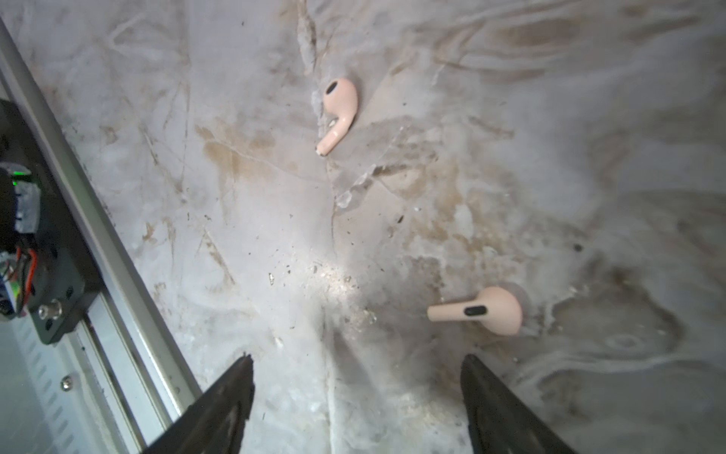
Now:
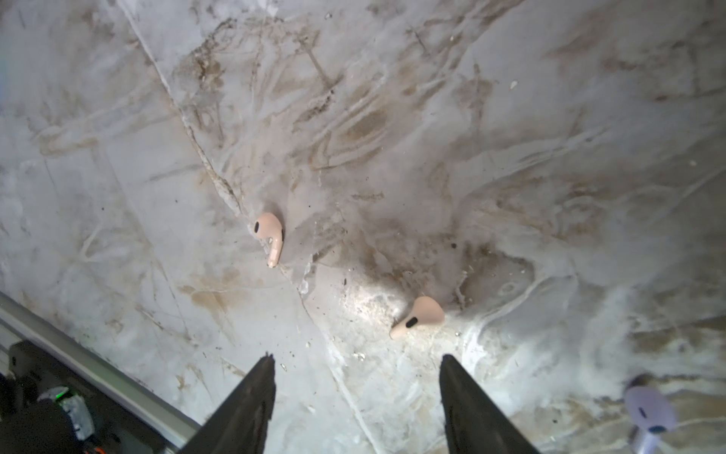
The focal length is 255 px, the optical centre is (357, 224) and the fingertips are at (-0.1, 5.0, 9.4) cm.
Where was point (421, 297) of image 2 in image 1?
[496, 289]
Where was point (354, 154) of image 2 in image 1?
[503, 63]
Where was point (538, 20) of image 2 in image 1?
out of view
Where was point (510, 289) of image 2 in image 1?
[627, 345]
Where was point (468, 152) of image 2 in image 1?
[676, 134]
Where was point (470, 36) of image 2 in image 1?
out of view
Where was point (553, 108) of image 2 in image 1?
out of view
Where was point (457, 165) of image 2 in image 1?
[648, 144]
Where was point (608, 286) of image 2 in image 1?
out of view
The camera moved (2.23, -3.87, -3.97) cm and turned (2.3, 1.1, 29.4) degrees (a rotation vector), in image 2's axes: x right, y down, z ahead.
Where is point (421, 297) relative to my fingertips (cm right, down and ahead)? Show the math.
Same point in image 1: (496, 289)
Lens distortion: small
Without the rotation = (496, 289) rotated by (-2.3, -1.1, -29.4) degrees = (507, 223)
Disparity in x = 507 − 421 = 86 px
Pixels from centre = 507 − 357 = 150 px
Depth = (focal length × move right − pixels from centre × move ahead) / disparity = (255 × 2.23 − 150 × (-3.97)) / 86 = (568.65 − (-595.5)) / 86 = 1164.15 / 86 = 13.5 cm
Right of the camera ≈ 3.4 cm
Down from the camera ≈ 3.6 cm
Offset = (right, down, depth) − fingertips = (3.4, 3.6, 13.5) − (-0.1, 5.0, 9.4) = (3.5, -1.4, 4.1) cm
Between the fingers? no
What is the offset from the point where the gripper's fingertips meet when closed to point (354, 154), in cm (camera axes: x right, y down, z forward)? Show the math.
Same point in image 1: (503, 63)
Lens distortion: small
Without the rotation = (503, 63) rotated by (-2.3, -1.1, -29.4) degrees = (401, 30)
Disparity in y = 30 − 154 = -124 px
Pixels from centre = 30 − 224 = -194 px
Depth = (focal length × move down − pixels from centre × move ahead) / disparity = (255 × (-3.87) − (-194) × (-3.97)) / (-124) = (-986.85 − 770.18) / (-124) = -1757.03 / (-124) = 14.2 cm
Right of the camera ≈ -0.2 cm
Down from the camera ≈ -3.7 cm
Offset = (right, down, depth) − fingertips = (-0.2, -3.7, 14.2) − (-0.1, 5.0, 9.4) = (-0.1, -8.7, 4.8) cm
Between the fingers? no
